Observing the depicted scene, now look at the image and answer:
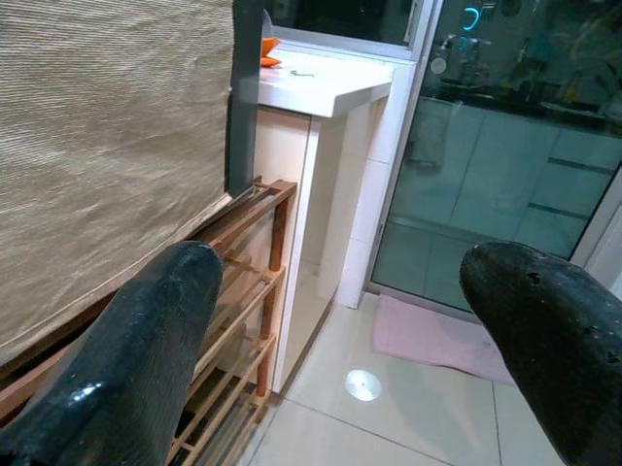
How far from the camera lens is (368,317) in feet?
4.155

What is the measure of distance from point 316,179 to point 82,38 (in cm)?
48.8

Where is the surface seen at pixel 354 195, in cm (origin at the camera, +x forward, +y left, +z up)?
(108.2, -12.0, 9.3)

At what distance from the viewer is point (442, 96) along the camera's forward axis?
1.130 meters

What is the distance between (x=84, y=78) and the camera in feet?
0.835

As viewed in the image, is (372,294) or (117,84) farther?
(372,294)

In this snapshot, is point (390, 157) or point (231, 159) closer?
point (231, 159)

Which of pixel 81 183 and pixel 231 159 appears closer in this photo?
pixel 81 183

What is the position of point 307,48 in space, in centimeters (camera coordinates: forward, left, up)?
(105.6, 0.9, 49.5)

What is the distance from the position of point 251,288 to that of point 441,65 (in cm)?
84.5

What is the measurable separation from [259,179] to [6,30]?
0.498 m

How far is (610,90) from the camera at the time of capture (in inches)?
39.76

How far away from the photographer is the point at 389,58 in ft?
3.342

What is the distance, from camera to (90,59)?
25.6cm

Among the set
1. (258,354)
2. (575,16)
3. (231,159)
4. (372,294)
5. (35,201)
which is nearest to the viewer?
(35,201)

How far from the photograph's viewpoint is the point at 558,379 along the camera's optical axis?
7.0cm

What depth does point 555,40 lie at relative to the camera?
39.69 inches

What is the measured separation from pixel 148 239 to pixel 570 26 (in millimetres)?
1160

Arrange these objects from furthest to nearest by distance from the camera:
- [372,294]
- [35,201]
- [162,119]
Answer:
[372,294] → [162,119] → [35,201]

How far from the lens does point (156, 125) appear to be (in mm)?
330

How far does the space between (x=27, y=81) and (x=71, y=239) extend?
10.6 centimetres

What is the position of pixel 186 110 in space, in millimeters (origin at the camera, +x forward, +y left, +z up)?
(364, 117, 112)

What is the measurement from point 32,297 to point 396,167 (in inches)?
42.09
